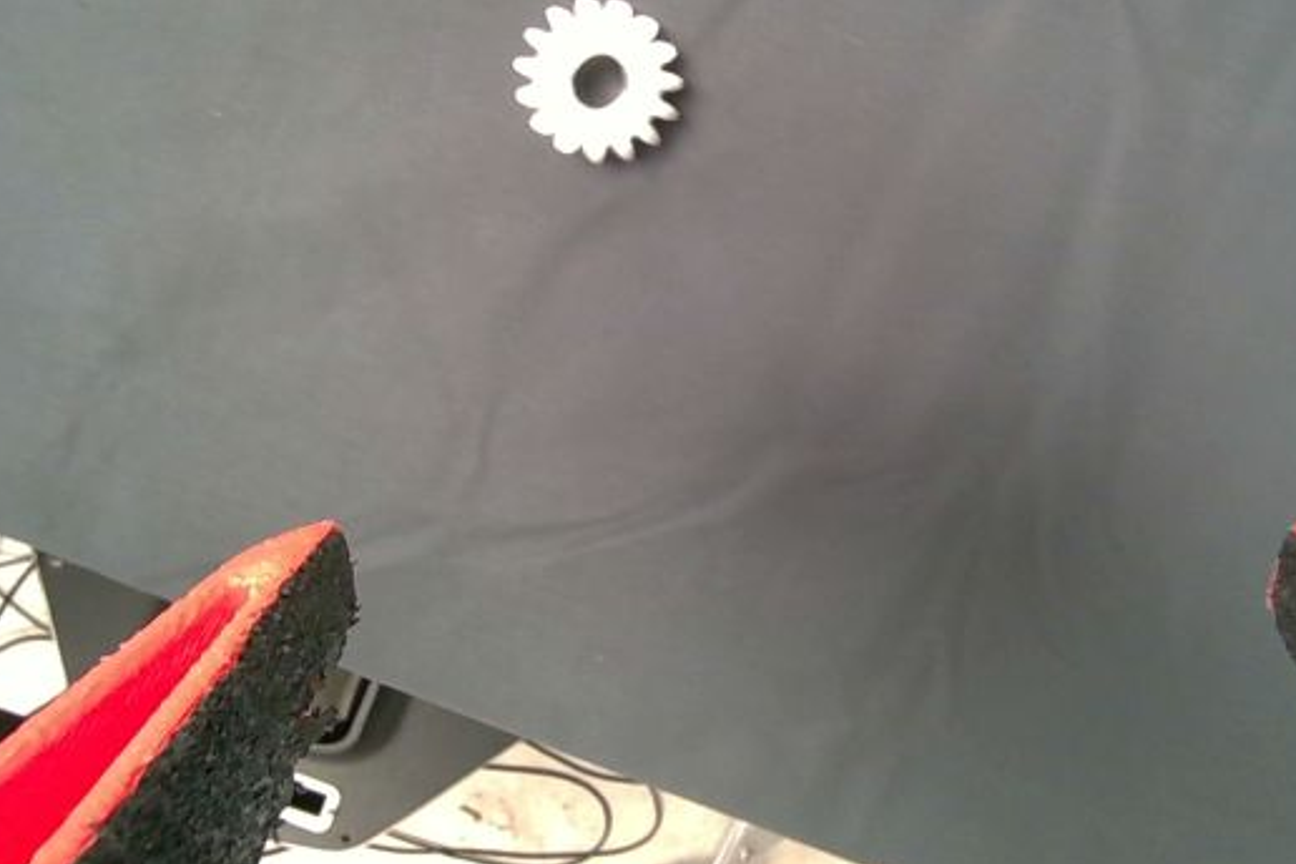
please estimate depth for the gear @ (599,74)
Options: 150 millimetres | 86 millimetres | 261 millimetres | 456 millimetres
261 millimetres
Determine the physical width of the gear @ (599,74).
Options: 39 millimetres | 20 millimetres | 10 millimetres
39 millimetres
